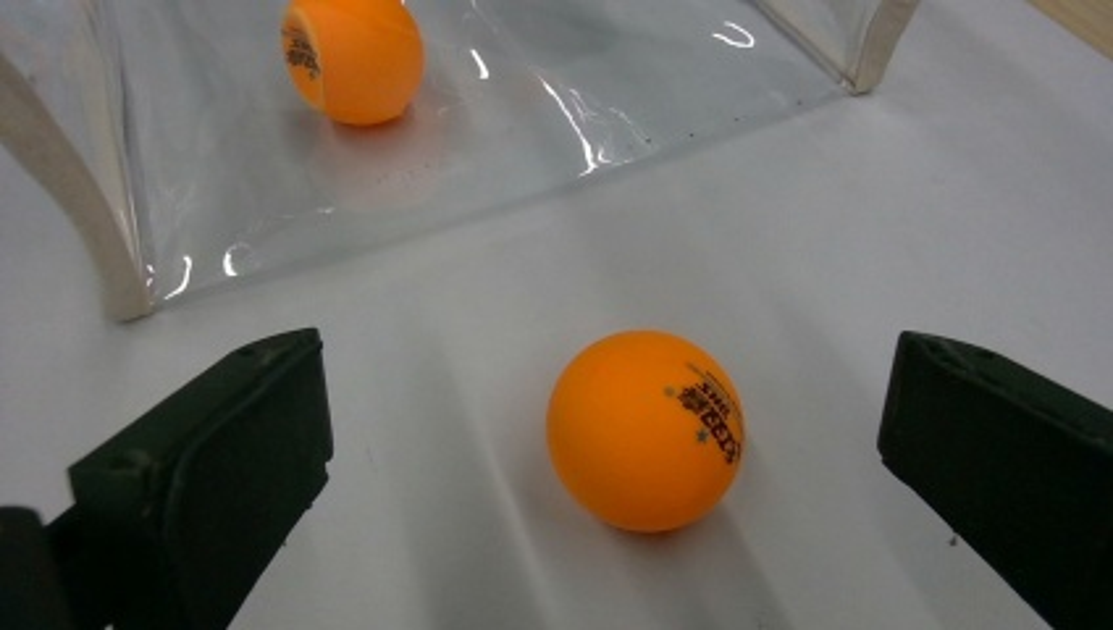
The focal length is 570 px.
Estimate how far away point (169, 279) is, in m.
0.15
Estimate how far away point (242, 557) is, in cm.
6.1
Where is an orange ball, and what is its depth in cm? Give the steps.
Position in the image: (644, 429)
Opposite edges: (645, 332), (645, 531)
Apparent span = 531 - 332 = 199 px
True span ≈ 3.7 cm
Depth = focal length × true span / apparent span = 570 × 3.7 / 199 = 10.6 cm
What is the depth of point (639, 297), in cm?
15.4
